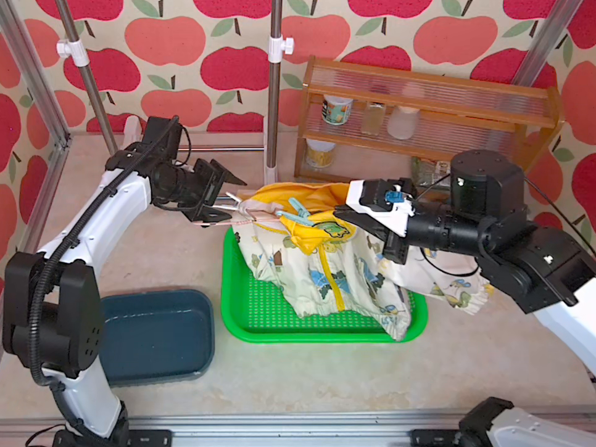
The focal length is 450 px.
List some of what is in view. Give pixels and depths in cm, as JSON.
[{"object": "white plastic bottle", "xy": [403, 121], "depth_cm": 100.8}, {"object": "small glass jar", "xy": [374, 110], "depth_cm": 97.0}]
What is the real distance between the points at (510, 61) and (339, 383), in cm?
85.1
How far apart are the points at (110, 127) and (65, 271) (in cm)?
56.7
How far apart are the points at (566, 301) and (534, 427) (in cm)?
27.6
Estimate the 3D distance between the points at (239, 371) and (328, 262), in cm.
26.2
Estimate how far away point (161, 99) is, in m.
1.183
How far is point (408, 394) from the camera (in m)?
0.819
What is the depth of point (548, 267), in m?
0.447
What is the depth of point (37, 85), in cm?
111.2
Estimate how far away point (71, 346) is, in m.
0.475
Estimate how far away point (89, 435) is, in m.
0.627
